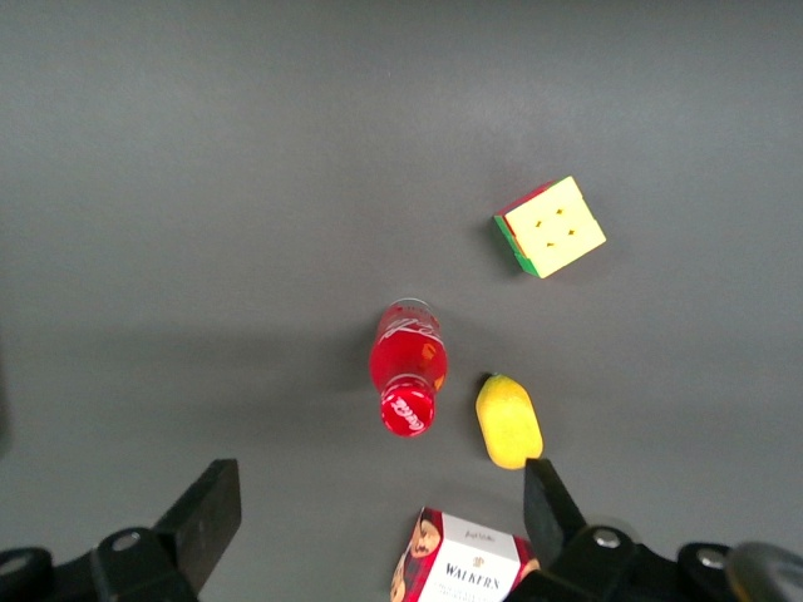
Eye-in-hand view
Operator question: how far should I jog the arm left/right and up/down to center on the bottle? In inches, please.
0.4 inches to the right; 0.1 inches up
how far in front of the tool tip is the bottle, along the approach
In inches, please.
5.6 inches
